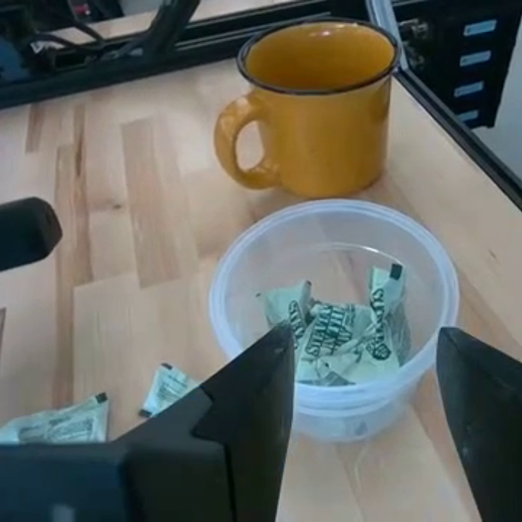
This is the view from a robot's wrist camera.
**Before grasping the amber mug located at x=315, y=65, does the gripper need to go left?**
Yep.

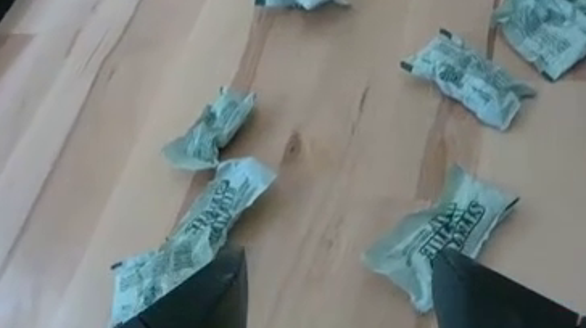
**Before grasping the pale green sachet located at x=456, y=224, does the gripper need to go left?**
Nope.

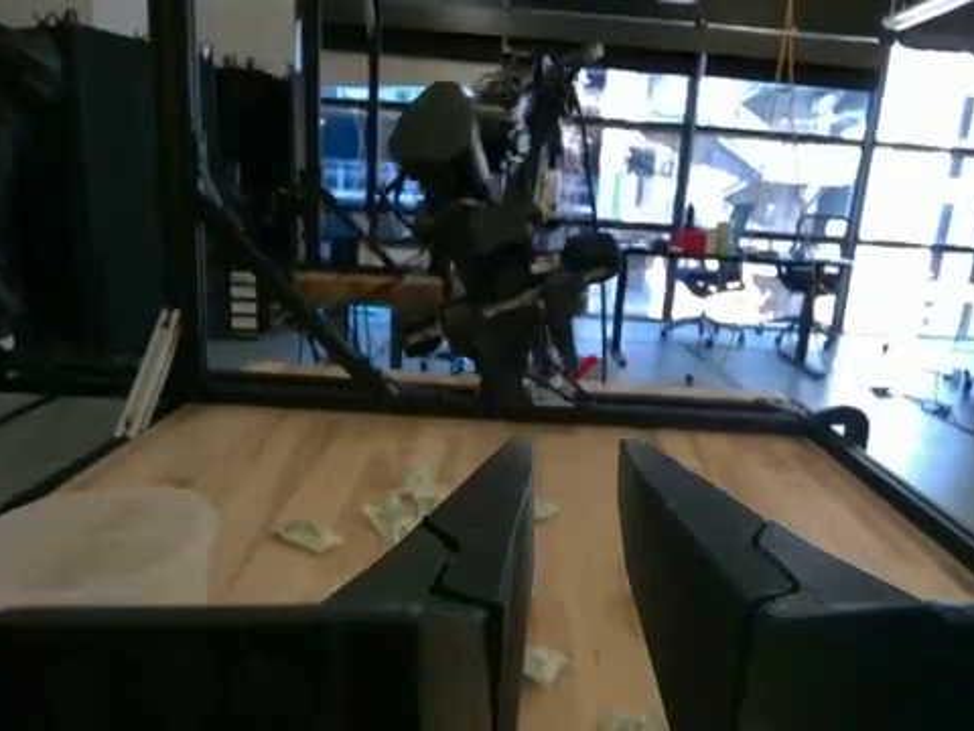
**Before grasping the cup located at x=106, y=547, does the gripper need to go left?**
Yep.

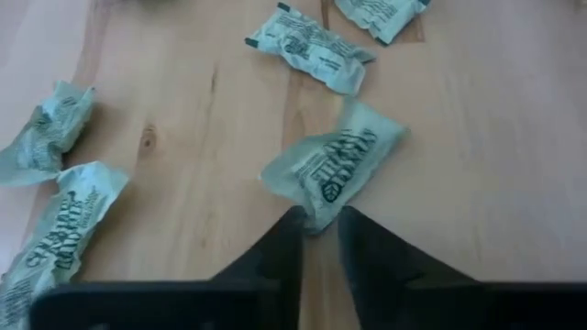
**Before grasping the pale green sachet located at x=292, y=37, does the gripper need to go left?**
Yep.

